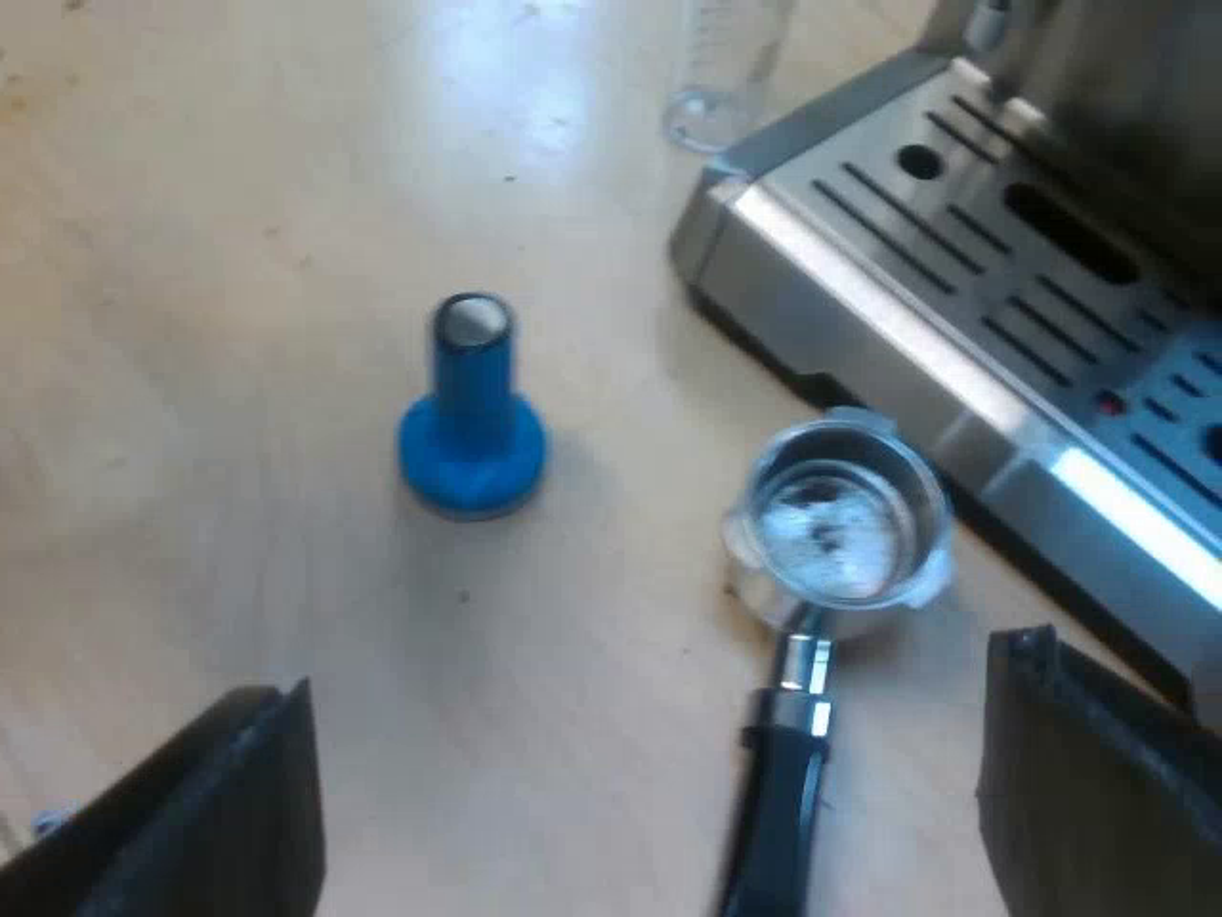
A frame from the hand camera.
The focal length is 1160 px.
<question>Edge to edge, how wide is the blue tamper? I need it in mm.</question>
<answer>About 39 millimetres</answer>
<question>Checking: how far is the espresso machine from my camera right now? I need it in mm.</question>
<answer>About 403 millimetres</answer>
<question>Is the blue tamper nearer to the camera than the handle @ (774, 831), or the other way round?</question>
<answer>The handle</answer>
